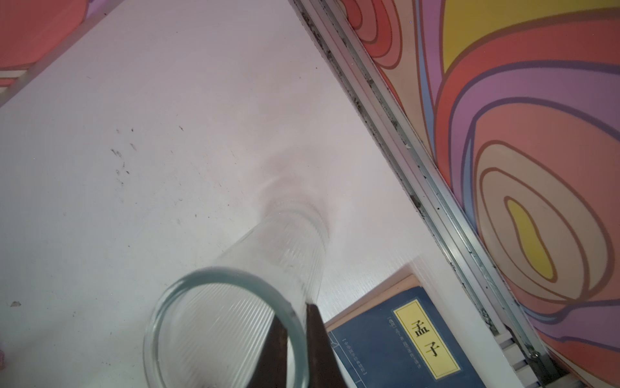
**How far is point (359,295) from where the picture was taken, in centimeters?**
27.4 cm

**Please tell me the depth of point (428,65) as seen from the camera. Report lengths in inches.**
8.3 in

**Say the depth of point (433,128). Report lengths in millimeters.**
257 mm

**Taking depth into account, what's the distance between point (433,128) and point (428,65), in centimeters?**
7.1 cm

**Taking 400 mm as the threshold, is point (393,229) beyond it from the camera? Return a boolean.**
false

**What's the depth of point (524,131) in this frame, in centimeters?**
15.9 cm

